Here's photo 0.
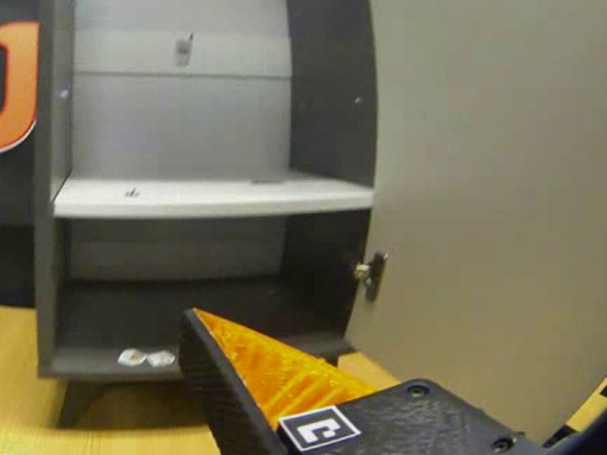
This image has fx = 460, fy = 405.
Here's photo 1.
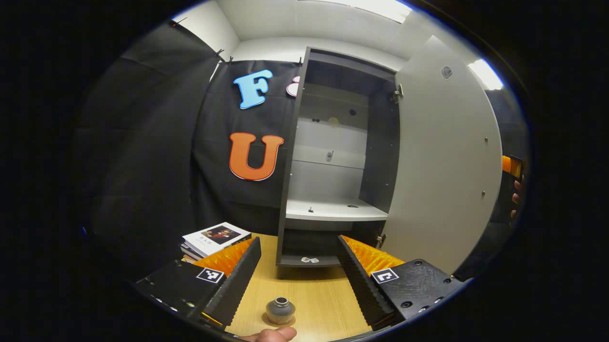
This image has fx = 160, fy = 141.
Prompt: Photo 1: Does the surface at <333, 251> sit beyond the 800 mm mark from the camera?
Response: no

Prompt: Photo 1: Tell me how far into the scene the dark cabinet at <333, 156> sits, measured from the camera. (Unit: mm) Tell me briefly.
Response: Maybe 661 mm.

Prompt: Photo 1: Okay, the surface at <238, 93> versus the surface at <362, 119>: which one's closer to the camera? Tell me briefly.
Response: It's the surface at <362, 119>.

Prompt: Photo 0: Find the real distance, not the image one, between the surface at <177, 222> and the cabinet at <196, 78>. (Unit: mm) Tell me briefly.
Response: My estimate is 245 mm.

